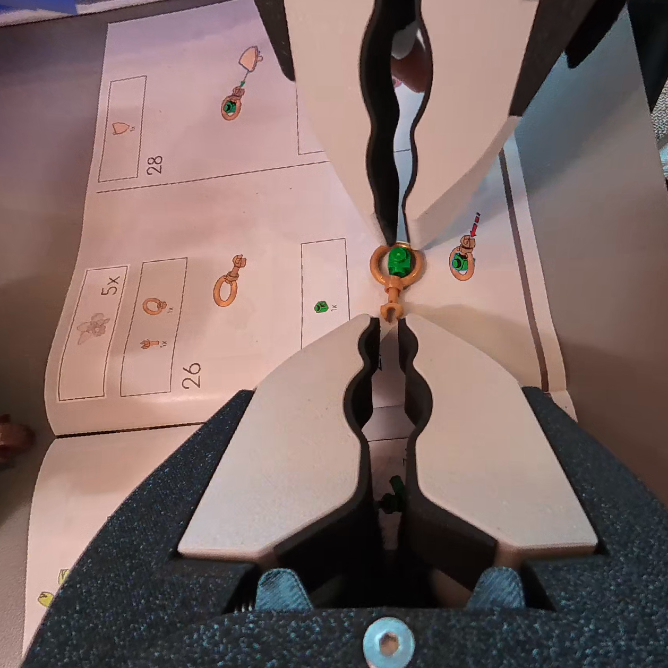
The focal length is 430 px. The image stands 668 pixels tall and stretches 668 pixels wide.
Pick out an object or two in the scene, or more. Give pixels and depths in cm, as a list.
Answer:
- matte paper instruction booklet (210, 225): 17.9 cm

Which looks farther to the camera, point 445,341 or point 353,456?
point 445,341

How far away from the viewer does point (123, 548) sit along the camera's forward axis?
0.224 feet

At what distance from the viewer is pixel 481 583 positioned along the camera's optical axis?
55 mm

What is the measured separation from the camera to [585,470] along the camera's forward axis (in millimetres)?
69

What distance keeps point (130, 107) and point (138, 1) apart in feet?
0.204

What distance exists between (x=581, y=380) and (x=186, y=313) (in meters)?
0.142

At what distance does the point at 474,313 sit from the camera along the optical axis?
0.144 m

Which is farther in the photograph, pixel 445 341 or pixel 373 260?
pixel 373 260

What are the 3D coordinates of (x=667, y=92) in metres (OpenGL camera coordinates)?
(0.766, 0.550, -0.900)

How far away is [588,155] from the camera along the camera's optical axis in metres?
0.152

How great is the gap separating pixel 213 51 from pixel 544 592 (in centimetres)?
23.8

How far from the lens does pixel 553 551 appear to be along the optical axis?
0.058m

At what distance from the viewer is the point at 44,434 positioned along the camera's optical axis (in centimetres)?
16.7

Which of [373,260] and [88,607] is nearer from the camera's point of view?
[88,607]

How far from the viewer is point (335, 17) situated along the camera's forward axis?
109mm

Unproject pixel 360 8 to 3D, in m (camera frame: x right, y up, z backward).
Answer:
(0.007, 0.077, -0.105)

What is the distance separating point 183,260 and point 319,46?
0.094 meters
